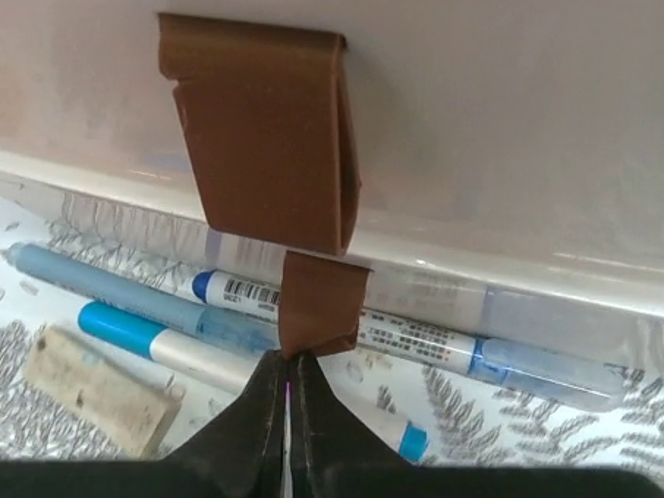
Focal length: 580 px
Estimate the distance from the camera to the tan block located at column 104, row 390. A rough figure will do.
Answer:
7 inches
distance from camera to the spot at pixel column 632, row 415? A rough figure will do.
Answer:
7 inches
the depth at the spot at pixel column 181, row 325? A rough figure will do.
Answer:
7 inches
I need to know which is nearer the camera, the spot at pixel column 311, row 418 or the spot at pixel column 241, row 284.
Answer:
the spot at pixel column 311, row 418
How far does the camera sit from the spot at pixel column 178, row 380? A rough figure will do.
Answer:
8 inches
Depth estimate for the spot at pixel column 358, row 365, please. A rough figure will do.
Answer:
7 inches
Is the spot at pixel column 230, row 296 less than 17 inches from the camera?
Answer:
yep
